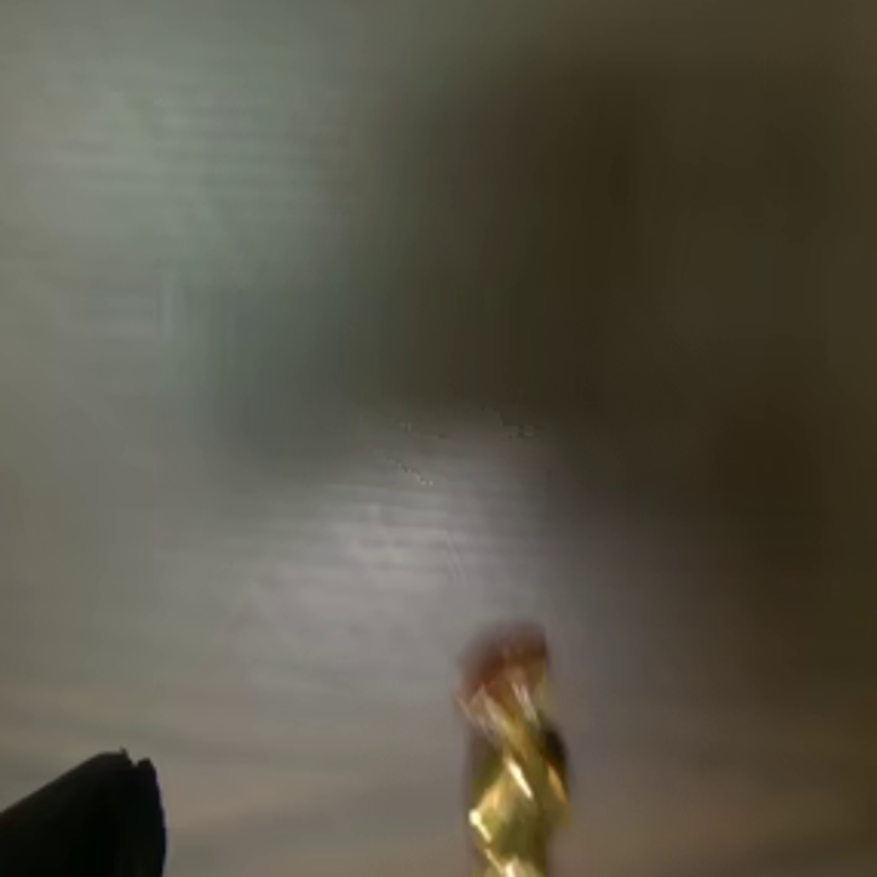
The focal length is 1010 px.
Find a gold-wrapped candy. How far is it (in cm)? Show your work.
Location: (516, 814)
Endpoints: (469, 779), (564, 773)
Size in pixels = sqrt((564 - 469)^2 + (779 - 773)^2) = 95 px
Actual size: about 2.0 cm
Depth = focal length * actual size / size in pixels = 1010 * 2.0 / 95 = 21.3 cm
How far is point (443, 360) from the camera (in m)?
0.194
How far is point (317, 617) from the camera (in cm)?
20.5
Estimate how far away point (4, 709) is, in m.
0.205
